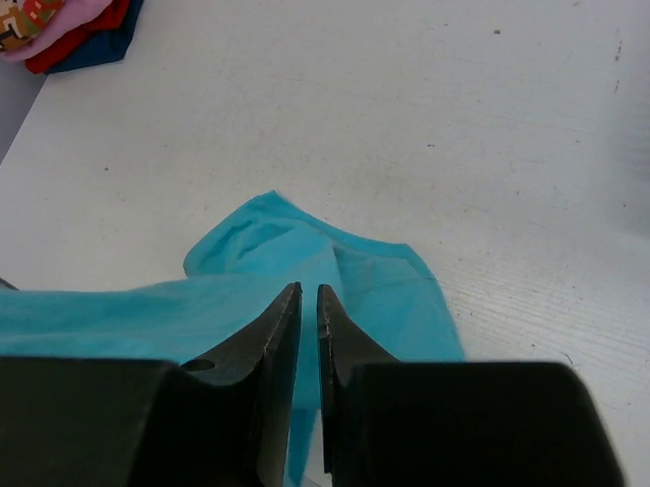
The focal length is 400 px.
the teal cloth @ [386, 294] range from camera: 0.366 meters
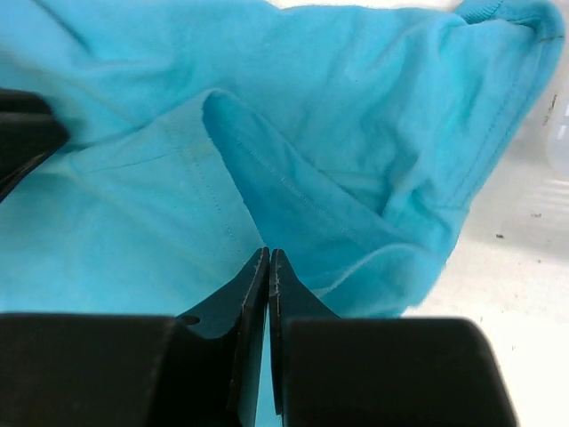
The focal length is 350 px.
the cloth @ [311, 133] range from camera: 0.177 meters
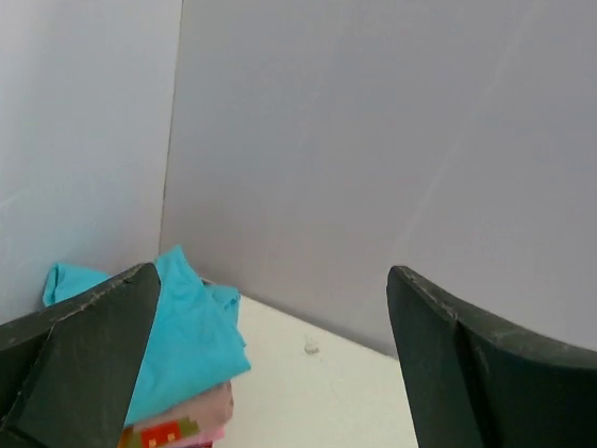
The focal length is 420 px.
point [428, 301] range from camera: 0.108 meters
